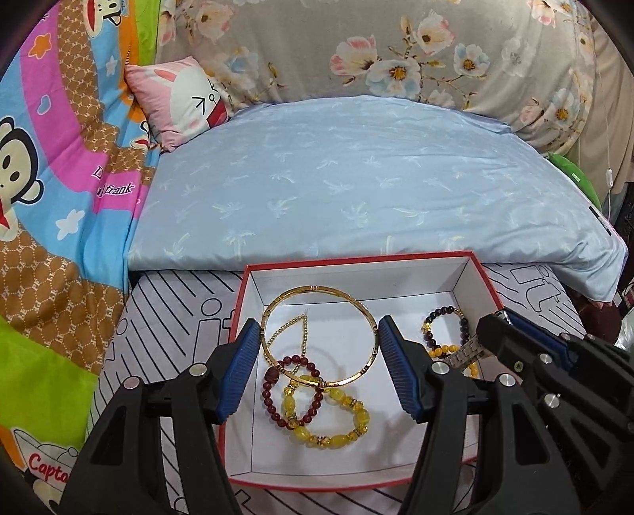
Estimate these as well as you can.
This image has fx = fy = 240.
Operator: I need to know: is the point at column 398, row 420 over 30 centimetres from the camera?
Robot: no
Operator: I need to know: is the point at column 174, row 342 over 17 centimetres from the camera?
Robot: yes
Operator: I need to know: is the point at column 161, row 247 over 10 centimetres from the camera?
Robot: yes
Operator: I need to know: is the point at column 371, row 226 over 70 centimetres from the camera?
Robot: no
Operator: I need to know: is the point at column 380, row 102 over 40 centimetres from the camera?
Robot: yes
Operator: I need to know: is the point at column 453, row 111 over 50 centimetres from the camera?
Robot: yes
Operator: How far away from the viewer does the point at column 474, row 196 sit, in cm? Just the number.
Robot: 34.8
